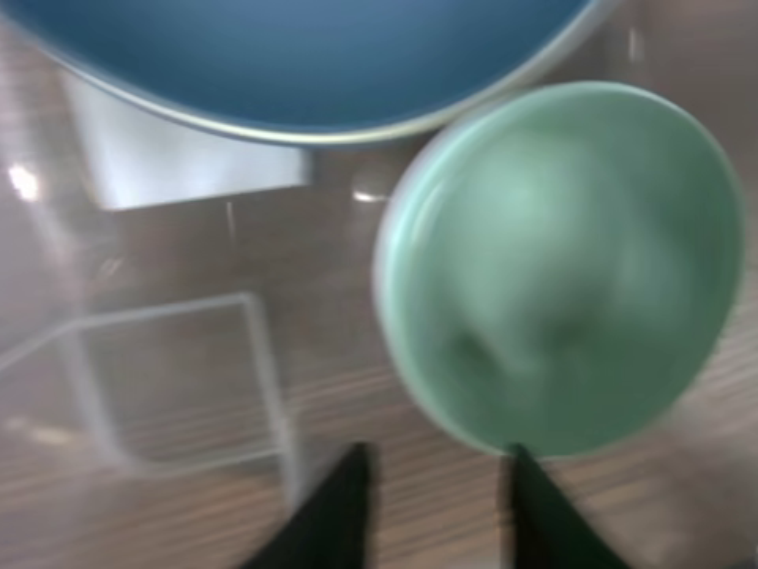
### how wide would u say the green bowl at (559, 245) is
roughly 12.4 cm

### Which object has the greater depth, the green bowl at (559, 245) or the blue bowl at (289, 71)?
The green bowl is the farther one.

